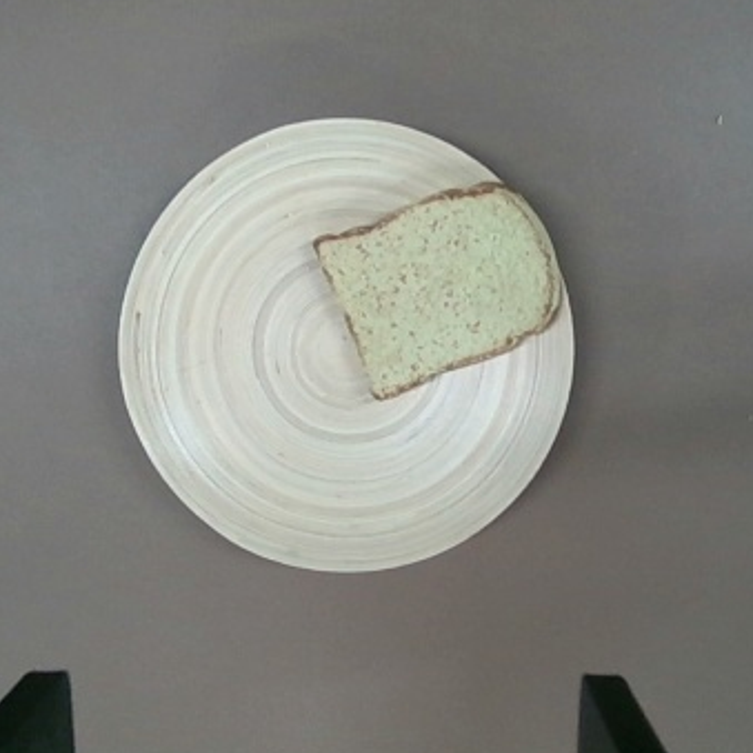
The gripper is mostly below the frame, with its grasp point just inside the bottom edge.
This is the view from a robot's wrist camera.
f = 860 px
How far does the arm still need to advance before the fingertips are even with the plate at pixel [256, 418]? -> Around 17.4 inches to go.
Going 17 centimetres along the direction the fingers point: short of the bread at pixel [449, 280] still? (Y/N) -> Y
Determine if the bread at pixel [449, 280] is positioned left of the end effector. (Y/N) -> N
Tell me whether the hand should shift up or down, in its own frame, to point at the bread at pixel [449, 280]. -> You'd move up.
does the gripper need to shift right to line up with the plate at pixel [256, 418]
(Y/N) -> N
